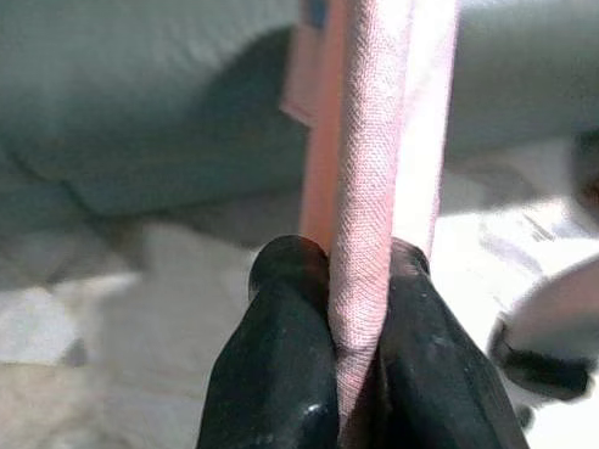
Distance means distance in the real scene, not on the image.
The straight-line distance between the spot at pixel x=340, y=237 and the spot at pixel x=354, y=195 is 0.2 in.
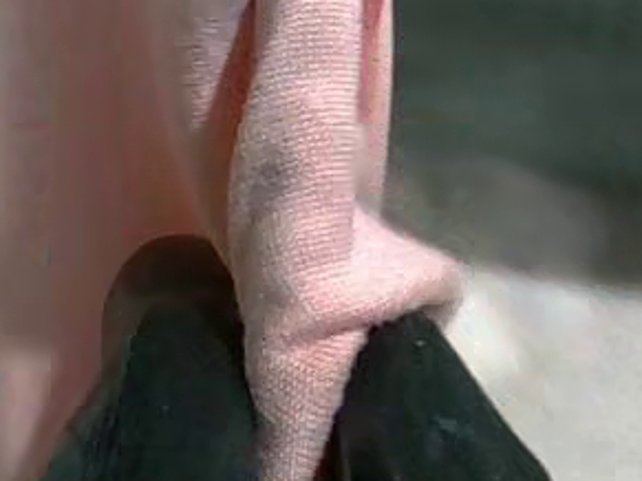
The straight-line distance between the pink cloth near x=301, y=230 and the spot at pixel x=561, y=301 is 34.0 in.
